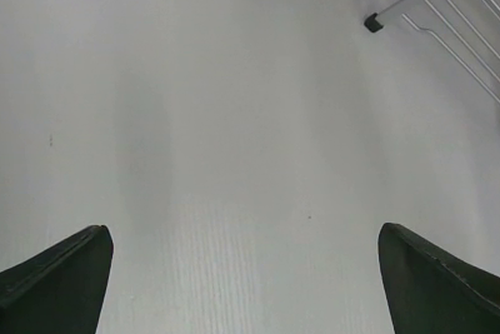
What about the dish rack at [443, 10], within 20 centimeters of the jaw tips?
No.
